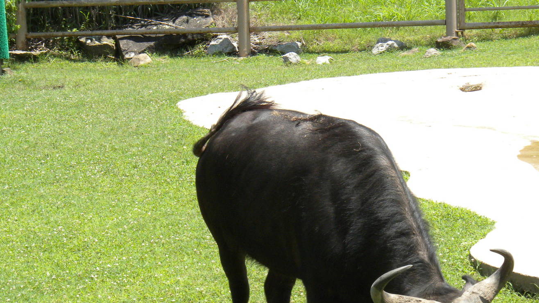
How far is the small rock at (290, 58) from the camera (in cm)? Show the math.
Opposite edges: (281, 57), (300, 58)
True size ≈ 23.1 cm
Apparent size = √((300 − 281)² + (58 − 57)²) = 19 px
Focal length ≈ 1890 px
Depth = focal length × true size ÷ apparent size = 1890 × 23.1 ÷ 19 = 2297.8 cm
